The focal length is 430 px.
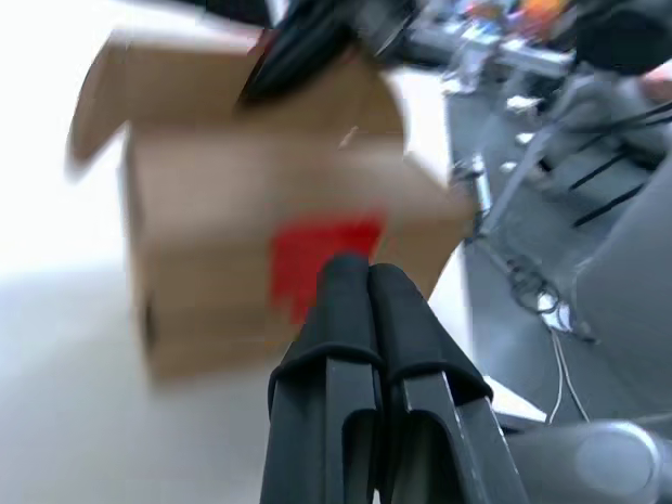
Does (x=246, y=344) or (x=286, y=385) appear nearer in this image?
(x=286, y=385)

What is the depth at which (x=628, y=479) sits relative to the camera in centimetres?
33.5

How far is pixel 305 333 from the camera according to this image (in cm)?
7.0

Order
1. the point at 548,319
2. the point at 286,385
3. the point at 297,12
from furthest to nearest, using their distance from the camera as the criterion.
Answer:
the point at 548,319, the point at 297,12, the point at 286,385

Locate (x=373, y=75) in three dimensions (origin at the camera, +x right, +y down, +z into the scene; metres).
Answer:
(0.020, -0.097, 0.233)

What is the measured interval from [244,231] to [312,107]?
11.0cm

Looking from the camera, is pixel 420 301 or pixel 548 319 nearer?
pixel 420 301

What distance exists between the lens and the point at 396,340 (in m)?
0.067

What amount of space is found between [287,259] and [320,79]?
11.3cm

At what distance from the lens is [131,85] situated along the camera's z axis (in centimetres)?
20.1

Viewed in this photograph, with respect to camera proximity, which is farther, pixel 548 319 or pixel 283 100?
pixel 548 319

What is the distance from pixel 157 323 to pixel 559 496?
1.279 feet

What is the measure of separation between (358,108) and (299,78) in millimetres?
39

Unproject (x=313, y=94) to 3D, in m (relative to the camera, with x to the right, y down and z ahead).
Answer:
(-0.012, -0.084, 0.228)

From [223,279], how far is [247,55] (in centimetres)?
12.1

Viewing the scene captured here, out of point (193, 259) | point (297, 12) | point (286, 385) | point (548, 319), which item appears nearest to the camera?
point (286, 385)

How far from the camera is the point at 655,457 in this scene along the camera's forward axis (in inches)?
12.94

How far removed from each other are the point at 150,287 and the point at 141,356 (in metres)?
0.061

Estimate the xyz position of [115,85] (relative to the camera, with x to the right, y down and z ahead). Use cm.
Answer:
(-10.4, -7.9, 19.9)

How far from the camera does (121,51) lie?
19.3 centimetres

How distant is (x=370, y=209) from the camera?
17.8cm

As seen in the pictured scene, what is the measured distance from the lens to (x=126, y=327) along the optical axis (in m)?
0.208

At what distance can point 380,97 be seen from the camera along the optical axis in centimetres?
23.8
